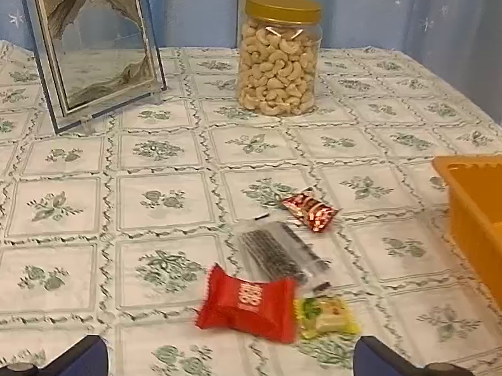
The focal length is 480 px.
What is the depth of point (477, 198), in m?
0.410
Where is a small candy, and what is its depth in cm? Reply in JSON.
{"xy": [259, 309], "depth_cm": 30.7}
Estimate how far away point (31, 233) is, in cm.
38.1
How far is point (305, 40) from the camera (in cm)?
52.3
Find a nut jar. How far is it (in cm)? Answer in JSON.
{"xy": [280, 34], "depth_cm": 51.5}
